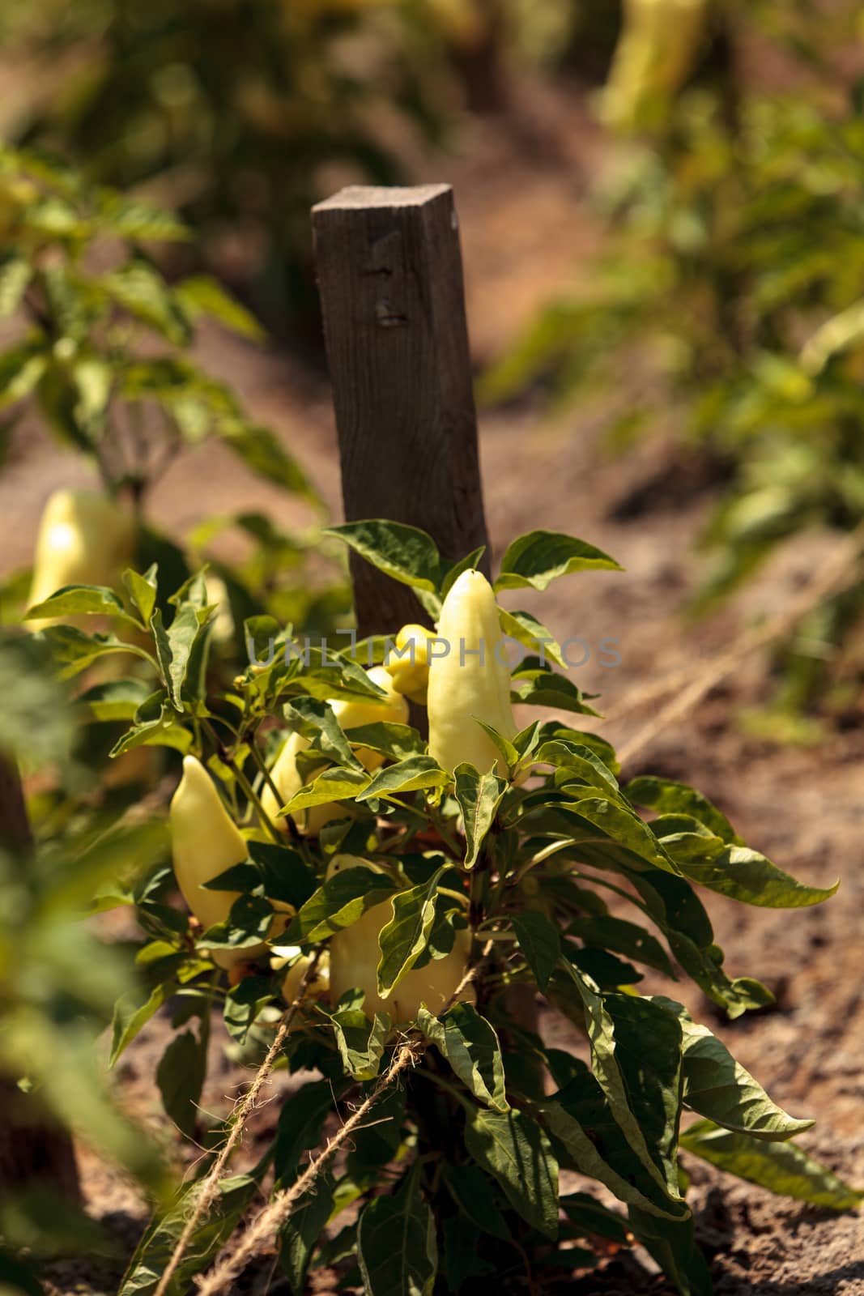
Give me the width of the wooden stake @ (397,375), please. 5.8 cm
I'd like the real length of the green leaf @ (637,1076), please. 9.8 cm
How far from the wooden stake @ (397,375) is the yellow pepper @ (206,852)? 22.2 cm
